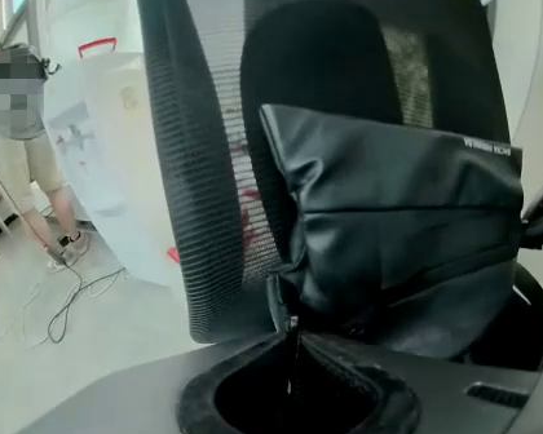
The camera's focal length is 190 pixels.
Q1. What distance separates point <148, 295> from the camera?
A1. about 28.3in

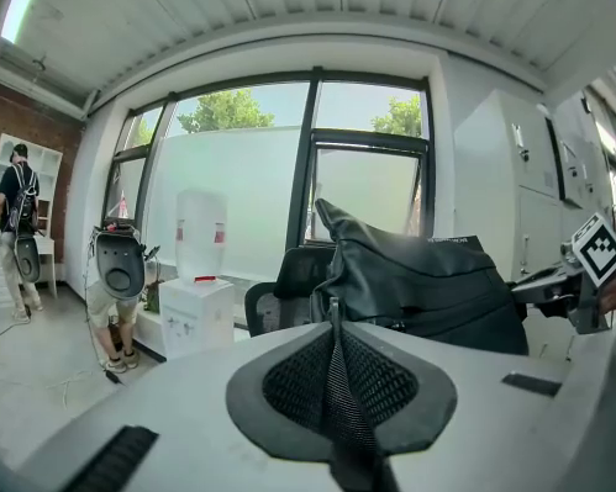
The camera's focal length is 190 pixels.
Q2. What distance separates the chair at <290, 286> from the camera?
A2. about 23.3in

